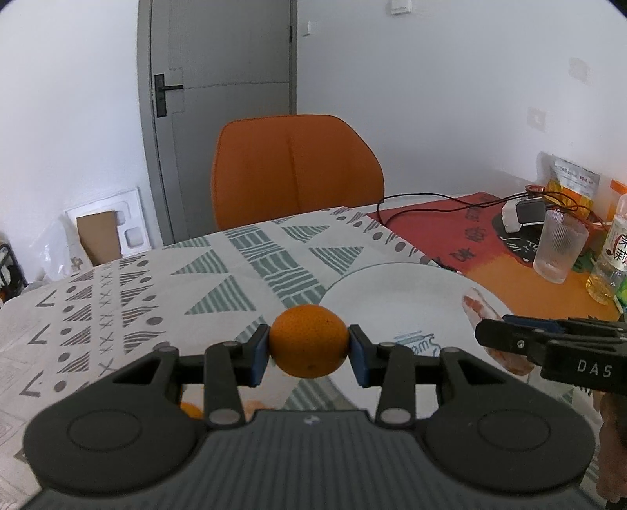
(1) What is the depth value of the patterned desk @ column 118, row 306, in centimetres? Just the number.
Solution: 30.0
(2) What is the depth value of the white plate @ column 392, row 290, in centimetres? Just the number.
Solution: 30.6
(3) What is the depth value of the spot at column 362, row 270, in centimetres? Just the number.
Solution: 30.9
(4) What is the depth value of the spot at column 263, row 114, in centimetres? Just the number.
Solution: 150.0
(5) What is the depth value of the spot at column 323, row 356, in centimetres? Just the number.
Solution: 12.8
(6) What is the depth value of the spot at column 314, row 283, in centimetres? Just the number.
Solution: 34.8
